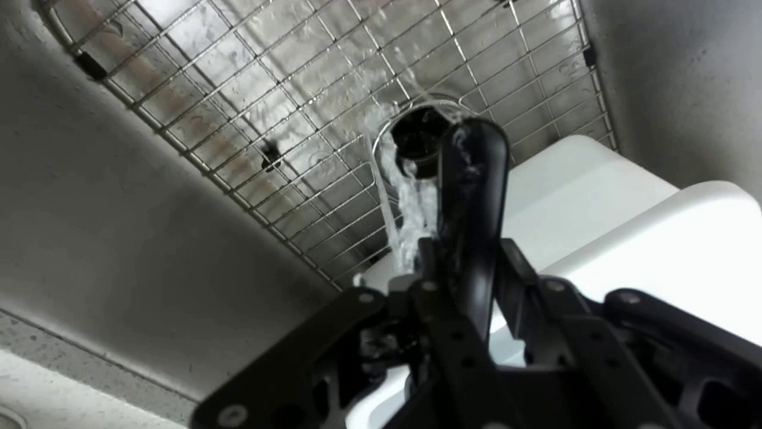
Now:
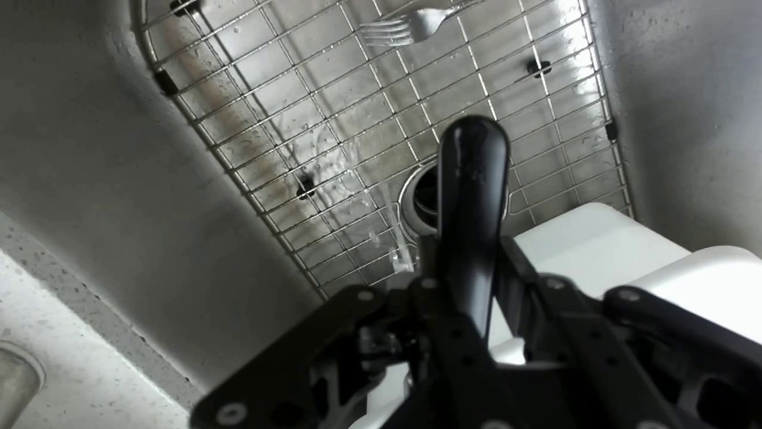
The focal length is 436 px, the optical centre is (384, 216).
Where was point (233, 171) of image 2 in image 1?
[189, 153]
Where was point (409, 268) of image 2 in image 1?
[391, 223]
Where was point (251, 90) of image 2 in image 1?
[190, 62]
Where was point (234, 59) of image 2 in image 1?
[164, 28]
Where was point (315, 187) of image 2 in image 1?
[281, 156]
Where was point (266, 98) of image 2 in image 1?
[209, 68]
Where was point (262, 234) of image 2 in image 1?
[233, 211]
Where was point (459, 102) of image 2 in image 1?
[424, 45]
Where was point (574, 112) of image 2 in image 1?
[548, 41]
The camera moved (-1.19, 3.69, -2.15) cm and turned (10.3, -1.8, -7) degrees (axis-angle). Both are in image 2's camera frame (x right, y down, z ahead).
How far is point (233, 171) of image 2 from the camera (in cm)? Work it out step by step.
Same point in image 1: (189, 153)
Lens distortion: small
With the camera's turn undone = (189, 153) rotated by (-10.3, 1.8, 7) degrees = (212, 210)
Parallax in y = 210 − 171 = 39 px
Pixels from centre = 210 − 216 = -6 px
Depth = (focal length × move down − pixels from centre × move ahead) / parallax = (436 × 3.69 − (-6) × (-2.15)) / 39 = (1608.84 − 12.9) / 39 = 1595.94 / 39 = 40.9 cm
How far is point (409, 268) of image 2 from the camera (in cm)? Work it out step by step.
Same point in image 1: (391, 223)
Lens distortion: small
With the camera's turn undone = (391, 223) rotated by (-10.3, 1.8, 7) degrees = (399, 304)
Parallax in y = 304 − 268 = 36 px
Pixels from centre = 304 − 216 = 88 px
Depth = (focal length × move down − pixels from centre × move ahead) / parallax = (436 × 3.69 − 88 × (-2.15)) / 36 = (1608.84 − (-189.2)) / 36 = 1798.04 / 36 = 49.9 cm
